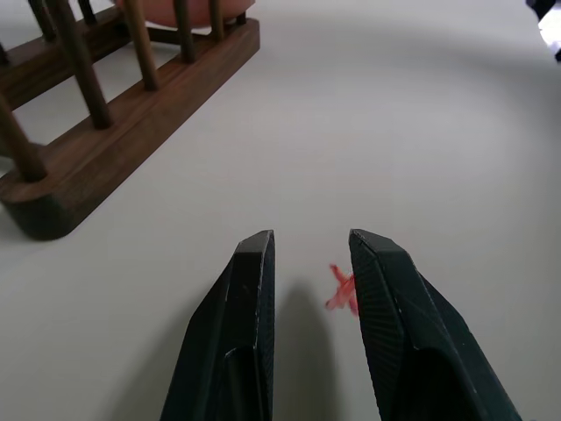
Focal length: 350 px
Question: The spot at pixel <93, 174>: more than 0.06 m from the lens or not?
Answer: Yes.

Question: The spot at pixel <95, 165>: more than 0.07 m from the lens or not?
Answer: Yes.

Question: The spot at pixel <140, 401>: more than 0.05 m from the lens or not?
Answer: Yes.

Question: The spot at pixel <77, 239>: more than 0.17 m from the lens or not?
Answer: No.

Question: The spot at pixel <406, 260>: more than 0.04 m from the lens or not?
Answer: Yes.

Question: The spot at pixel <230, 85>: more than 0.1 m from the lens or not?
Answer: Yes.

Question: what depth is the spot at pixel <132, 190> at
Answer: 0.153 m.

